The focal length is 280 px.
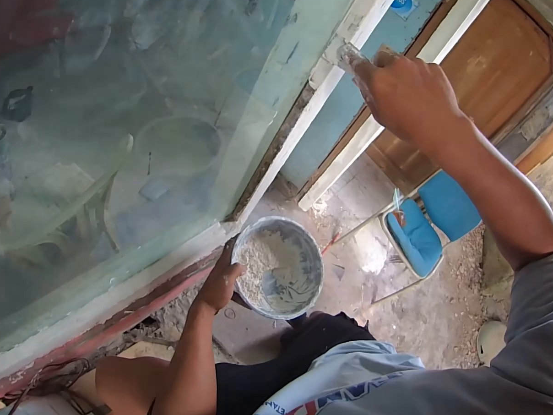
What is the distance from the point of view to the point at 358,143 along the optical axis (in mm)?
1247

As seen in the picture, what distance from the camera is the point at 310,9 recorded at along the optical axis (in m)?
0.302

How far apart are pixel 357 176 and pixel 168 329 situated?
1764 mm

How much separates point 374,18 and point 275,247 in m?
0.471

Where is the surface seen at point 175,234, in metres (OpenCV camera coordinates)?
(-0.219, 0.062, 0.583)

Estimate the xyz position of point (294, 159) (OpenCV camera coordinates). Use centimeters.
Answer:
(9.7, -25.0, 146.7)

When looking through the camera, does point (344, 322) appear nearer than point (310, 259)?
No

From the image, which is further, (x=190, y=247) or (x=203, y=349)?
(x=190, y=247)

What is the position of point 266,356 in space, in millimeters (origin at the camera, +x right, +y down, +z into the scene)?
(-31, 438, 740)

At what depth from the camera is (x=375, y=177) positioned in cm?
213.3

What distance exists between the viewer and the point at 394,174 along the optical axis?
2.237 m

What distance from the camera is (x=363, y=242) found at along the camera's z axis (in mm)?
1786

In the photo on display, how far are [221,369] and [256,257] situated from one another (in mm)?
246

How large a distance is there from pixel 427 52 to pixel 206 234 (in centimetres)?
96.8

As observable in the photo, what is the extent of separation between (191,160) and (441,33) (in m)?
1.460

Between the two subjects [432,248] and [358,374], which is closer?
[358,374]

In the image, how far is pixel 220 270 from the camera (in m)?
0.474

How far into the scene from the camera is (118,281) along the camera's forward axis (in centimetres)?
48.5

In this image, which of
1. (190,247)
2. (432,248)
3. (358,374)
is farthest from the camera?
(432,248)

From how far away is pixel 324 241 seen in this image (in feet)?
5.488

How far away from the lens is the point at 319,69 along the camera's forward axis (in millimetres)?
344

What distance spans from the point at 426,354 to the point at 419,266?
2.547ft

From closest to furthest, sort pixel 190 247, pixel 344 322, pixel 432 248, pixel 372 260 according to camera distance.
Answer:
1. pixel 190 247
2. pixel 344 322
3. pixel 432 248
4. pixel 372 260
